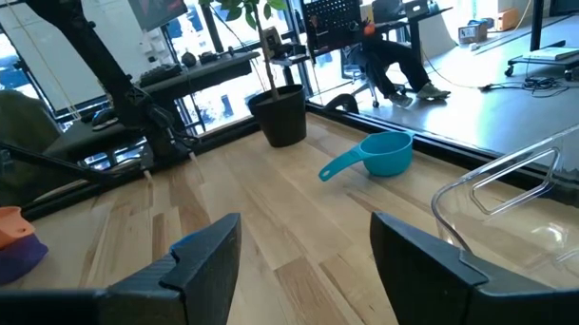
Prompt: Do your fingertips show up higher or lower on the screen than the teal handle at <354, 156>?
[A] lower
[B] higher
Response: A

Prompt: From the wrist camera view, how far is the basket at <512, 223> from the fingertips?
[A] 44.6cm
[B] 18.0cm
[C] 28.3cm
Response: C

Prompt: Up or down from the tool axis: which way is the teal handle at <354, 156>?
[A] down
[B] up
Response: A

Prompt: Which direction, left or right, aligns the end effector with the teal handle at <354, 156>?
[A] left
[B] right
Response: B

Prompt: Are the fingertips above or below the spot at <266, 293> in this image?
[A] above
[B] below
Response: A

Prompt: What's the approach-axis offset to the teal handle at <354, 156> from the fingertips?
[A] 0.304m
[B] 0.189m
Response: A

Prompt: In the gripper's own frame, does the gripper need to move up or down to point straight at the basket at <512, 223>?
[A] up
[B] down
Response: B

